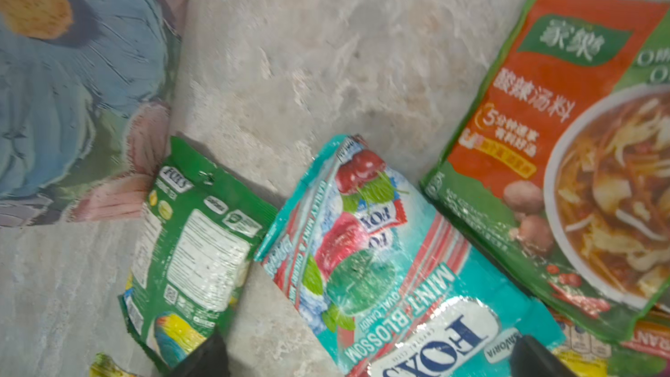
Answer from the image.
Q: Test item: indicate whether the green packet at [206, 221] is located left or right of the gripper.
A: left
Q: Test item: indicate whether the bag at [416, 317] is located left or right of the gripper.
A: right
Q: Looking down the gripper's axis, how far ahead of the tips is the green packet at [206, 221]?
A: 133 millimeters
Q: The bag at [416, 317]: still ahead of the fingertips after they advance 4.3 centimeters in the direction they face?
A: yes
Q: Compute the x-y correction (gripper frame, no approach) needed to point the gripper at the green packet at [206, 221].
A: left 123 millimeters, then down 43 millimeters
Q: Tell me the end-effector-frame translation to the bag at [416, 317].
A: right 27 millimeters, then down 54 millimeters, then forward 58 millimeters
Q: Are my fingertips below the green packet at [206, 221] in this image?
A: yes
